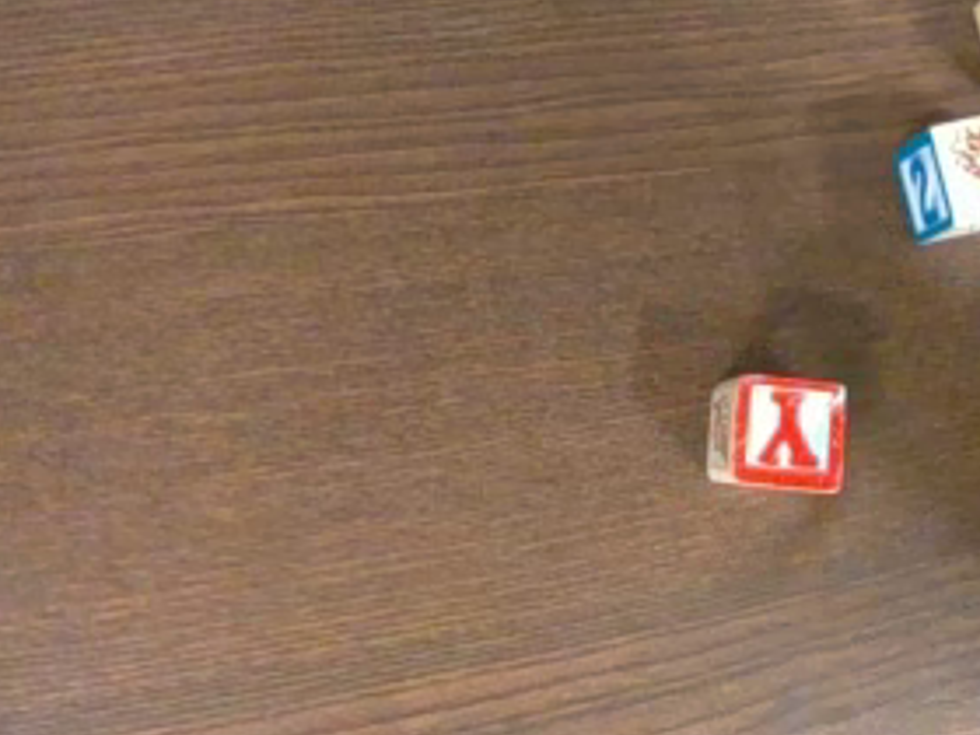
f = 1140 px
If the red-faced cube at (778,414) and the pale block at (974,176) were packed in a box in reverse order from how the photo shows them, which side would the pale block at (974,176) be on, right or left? Left.
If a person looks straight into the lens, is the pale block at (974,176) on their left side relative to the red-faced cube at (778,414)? Yes.
